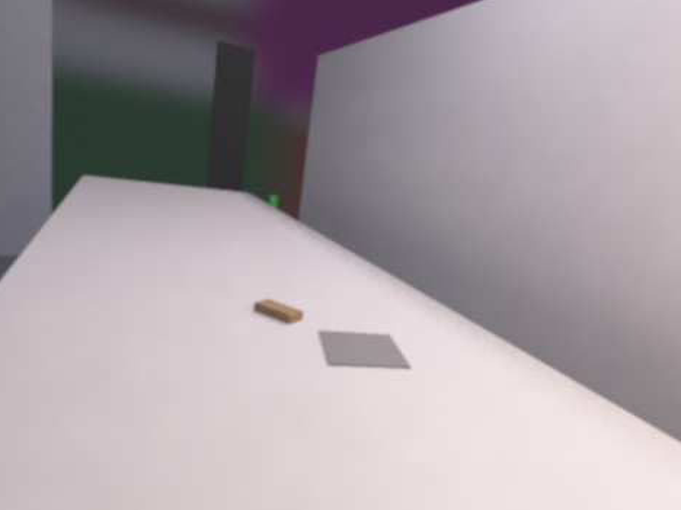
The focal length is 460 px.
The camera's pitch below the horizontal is 12 degrees.
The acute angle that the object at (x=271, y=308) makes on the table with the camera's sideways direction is 34 degrees.
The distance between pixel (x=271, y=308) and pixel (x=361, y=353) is 13.9 centimetres.
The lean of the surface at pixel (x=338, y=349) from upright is 90 degrees.
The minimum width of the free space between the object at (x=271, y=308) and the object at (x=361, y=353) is 3.7 centimetres.
